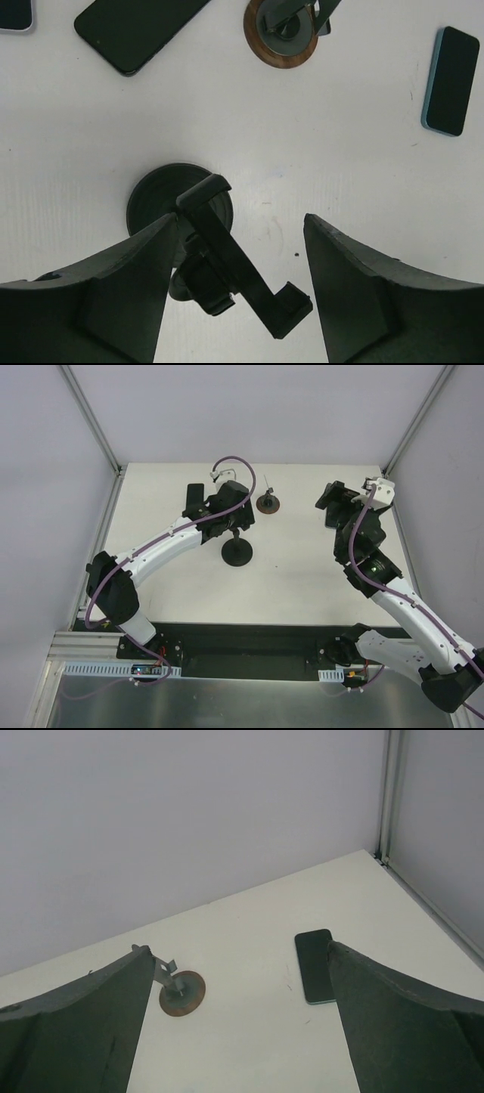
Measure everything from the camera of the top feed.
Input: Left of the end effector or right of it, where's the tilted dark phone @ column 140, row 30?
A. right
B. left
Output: B
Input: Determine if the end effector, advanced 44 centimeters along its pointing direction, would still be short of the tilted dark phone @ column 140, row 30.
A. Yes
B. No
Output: B
